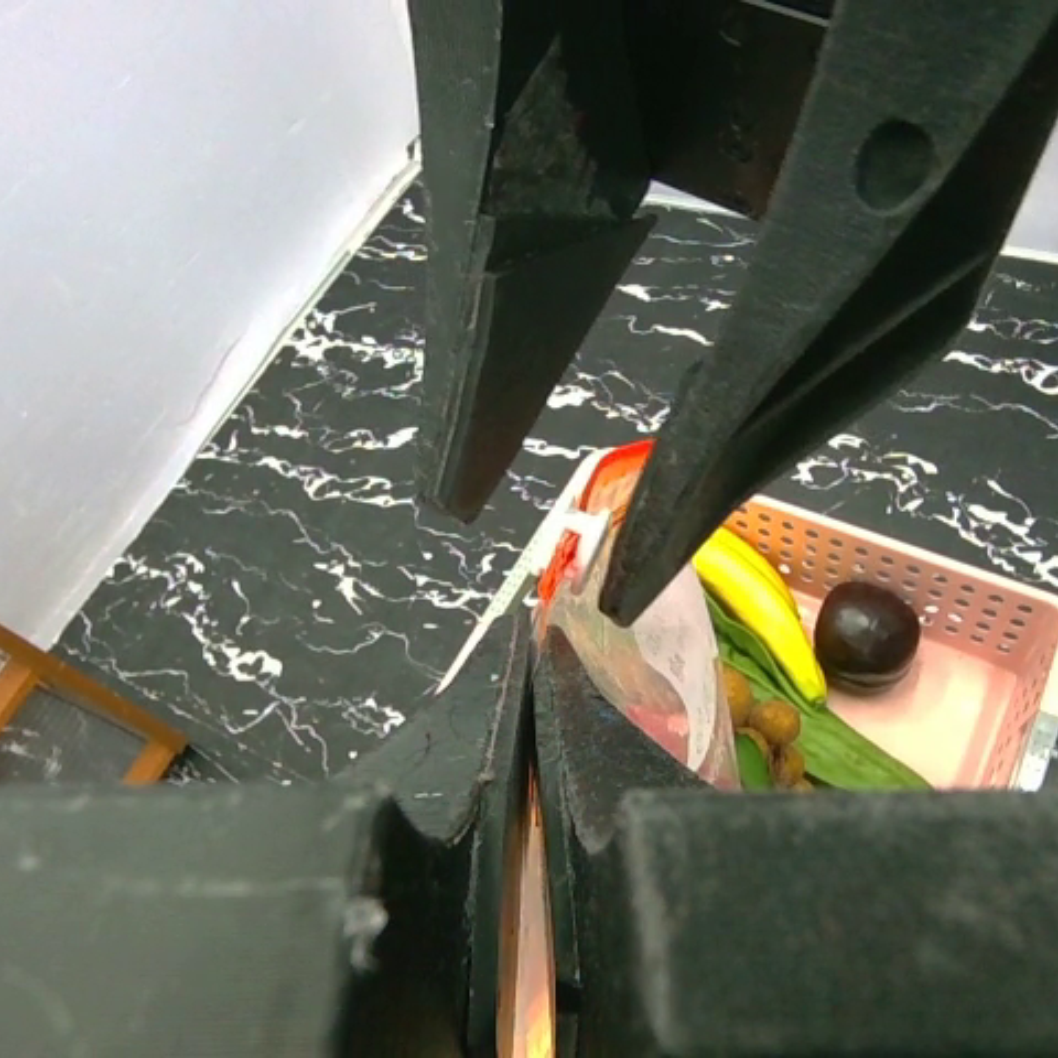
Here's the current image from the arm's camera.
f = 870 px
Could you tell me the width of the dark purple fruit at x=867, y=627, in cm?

Maybe 5.6 centimeters.

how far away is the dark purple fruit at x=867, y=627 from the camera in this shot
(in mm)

Approximately 488 millimeters.

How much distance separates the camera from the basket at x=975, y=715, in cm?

The basket at x=975, y=715 sits about 49.9 centimeters away.

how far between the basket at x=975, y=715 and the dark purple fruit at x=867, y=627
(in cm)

Looks like 8.7 centimeters.

